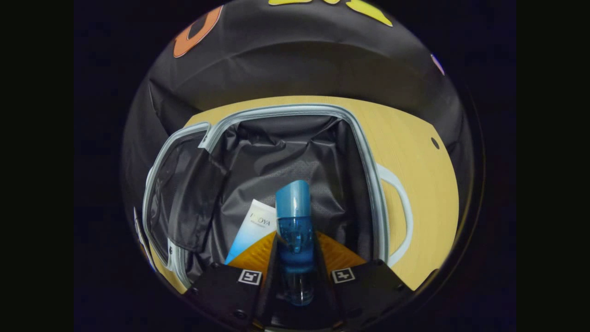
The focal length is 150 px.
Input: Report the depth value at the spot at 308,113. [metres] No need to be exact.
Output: 0.22 metres
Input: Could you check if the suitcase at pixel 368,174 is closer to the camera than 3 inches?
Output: no
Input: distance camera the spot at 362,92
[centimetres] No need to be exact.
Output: 37 centimetres
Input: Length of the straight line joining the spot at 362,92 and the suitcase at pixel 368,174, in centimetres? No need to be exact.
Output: 38 centimetres
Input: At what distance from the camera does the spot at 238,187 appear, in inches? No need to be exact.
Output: 9 inches
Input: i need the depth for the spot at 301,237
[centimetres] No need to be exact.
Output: 11 centimetres
